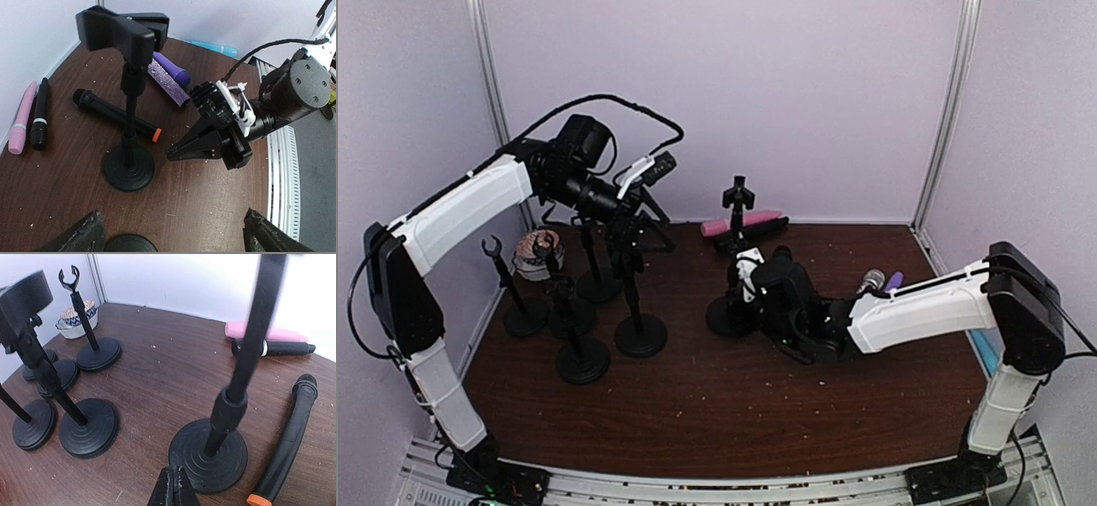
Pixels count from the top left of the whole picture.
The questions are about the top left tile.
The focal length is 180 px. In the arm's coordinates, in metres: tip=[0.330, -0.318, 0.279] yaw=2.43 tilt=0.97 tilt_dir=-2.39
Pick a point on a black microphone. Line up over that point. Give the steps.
Black microphone: pixel (113, 116)
Spot straight below the gripper: (154, 225)
Error right in the image ≈ -0.108 m
Error up in the image ≈ 0.230 m
Image right, in the arm's axes = (cos(yaw), sin(yaw)) = (cos(2.43), sin(2.43)) = (-0.757, 0.653)
Image up, in the arm's axes = (-sin(yaw), cos(yaw)) = (-0.653, -0.757)
Move = error right · image right + error up · image up = -0.108 · (-0.757, 0.653) + 0.230 · (-0.653, -0.757) = (-0.068, -0.245) m
Target = tip + move = (0.330, -0.318) + (-0.068, -0.245) = (0.262, -0.563) m
Length of the move = √((-0.068)² + (-0.245)²) = 0.254 m
Already lined up (within 0.02 m)? 0.254 ≥ 0.02, so no
